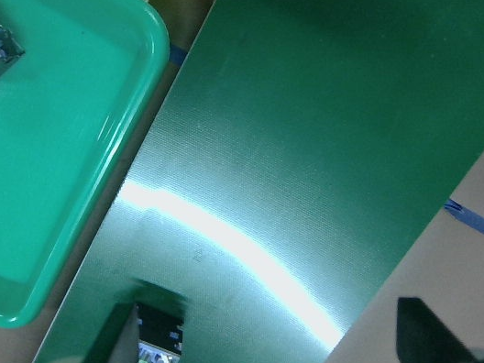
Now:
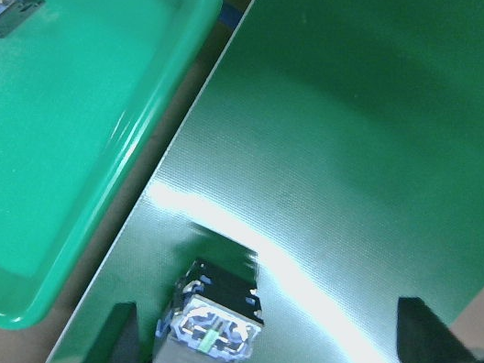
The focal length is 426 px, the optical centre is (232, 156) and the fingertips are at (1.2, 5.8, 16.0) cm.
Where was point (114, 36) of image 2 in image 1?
[84, 78]
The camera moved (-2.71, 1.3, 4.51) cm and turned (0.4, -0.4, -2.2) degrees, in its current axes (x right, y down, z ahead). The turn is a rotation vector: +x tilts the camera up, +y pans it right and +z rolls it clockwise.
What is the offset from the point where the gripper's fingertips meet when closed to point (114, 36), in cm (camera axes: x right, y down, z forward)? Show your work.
Match in image 1: (84, 78)
Lens distortion: small
With the camera's turn undone = (84, 78) rotated by (-0.4, 0.4, 2.2) degrees = (91, 76)
Disparity in y = 76 - 36 = 40 px
Pixels from centre = 76 - 156 = -80 px
Depth = (focal length * move down - pixels from centre * move ahead) / disparity = (426 * 1.3 - (-80) * 4.51) / 40 = (553.8 - (-360.8)) / 40 = 914.6 / 40 = 22.9 cm
Right of the camera = (x - centre x) * depth / focal length = (114 - 232) * 22.9 / 426 = -6.3 cm
Down from the camera = (y - centre y) * depth / focal length = (36 - 156) * 22.9 / 426 = -6.5 cm
Offset = (right, down, depth) - fingertips = (-6.3, -6.5, 22.9) - (1.2, 5.8, 16.0) = (-7.5, -12.3, 6.9) cm
If I closed now, would that point be between the fingertips? no
